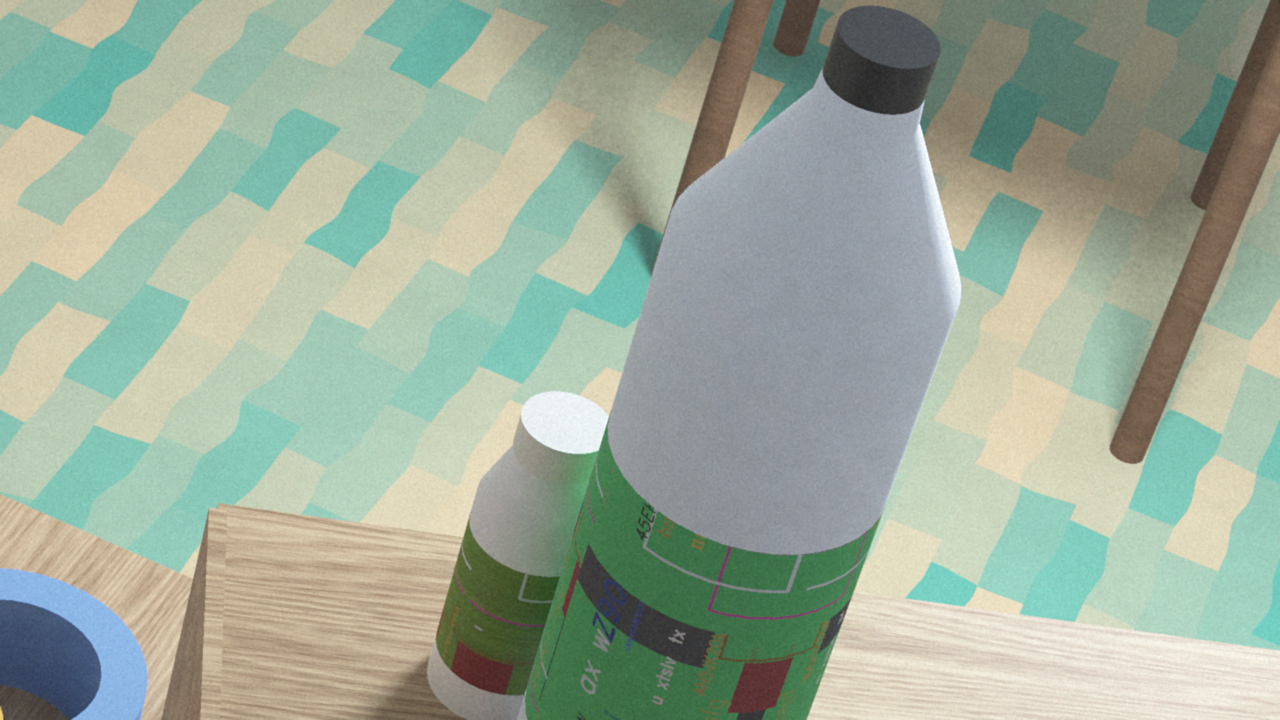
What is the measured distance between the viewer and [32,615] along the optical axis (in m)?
1.580

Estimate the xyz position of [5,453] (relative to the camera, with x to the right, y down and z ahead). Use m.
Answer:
(-0.440, 0.065, 2.681)

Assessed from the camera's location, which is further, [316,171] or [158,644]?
[316,171]

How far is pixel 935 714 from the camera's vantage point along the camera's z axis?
1.337m

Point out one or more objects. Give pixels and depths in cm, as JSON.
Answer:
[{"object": "bottle", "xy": [514, 558], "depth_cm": 123.6}]

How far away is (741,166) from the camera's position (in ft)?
3.617

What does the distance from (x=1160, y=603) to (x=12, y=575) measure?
142.4cm

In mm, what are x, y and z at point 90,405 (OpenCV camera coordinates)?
(-390, 32, 2742)

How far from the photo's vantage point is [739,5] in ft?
9.361

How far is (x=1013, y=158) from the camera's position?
10.732 feet

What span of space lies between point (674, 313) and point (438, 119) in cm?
201.9

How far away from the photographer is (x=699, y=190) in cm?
111.7

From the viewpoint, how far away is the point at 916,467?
2.912 meters

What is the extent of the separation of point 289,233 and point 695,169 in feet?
1.029

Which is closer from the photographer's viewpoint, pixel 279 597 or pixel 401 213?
pixel 279 597

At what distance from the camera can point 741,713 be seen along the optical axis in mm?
1180

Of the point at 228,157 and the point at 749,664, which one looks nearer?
the point at 749,664

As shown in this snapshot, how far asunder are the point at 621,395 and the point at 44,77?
1950mm
